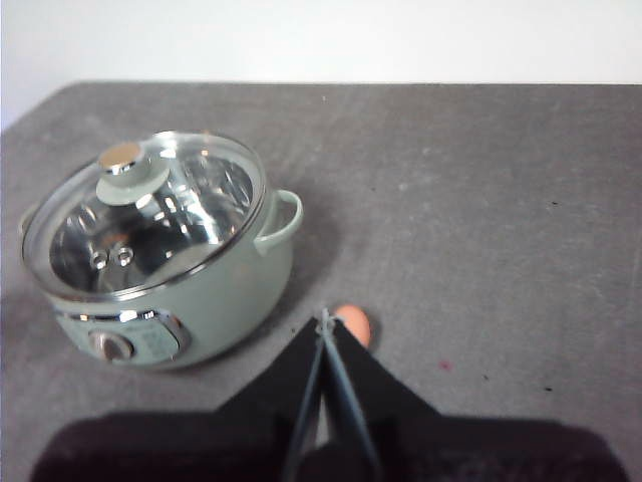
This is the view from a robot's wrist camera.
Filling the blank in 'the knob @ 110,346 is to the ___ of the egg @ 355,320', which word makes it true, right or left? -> left
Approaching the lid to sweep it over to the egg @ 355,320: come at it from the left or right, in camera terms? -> left
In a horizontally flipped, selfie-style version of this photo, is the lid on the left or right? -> right
